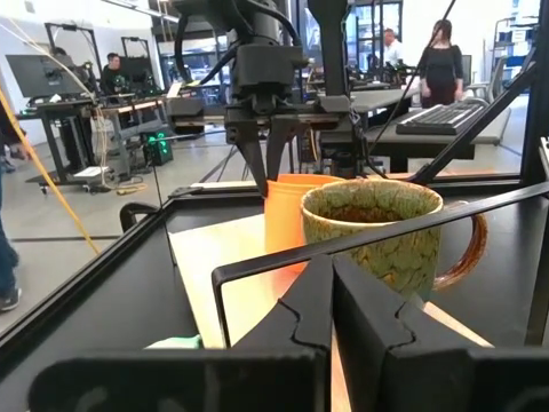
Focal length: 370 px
<question>Give the depth of point x=430, y=136 relative to the camera.</question>
<answer>39 in</answer>
<question>need distance point x=150, y=45 to point x=149, y=301</question>
<answer>199 in</answer>
<question>Note to self: check how much farther point x=150, y=45 is from the camera than point x=149, y=301.</question>
<answer>171 in</answer>
<question>Depth reading at point x=244, y=128?</question>
<answer>14 in</answer>
<question>What's the distance from my viewpoint to point x=47, y=117?</question>
<answer>155 in</answer>
<question>How far away does point x=490, y=144 sit from the point where this was shot?</question>
<answer>36 in</answer>
<question>Please tell me the depth of point x=340, y=271 as seen from the camera.</question>
<answer>4 in</answer>
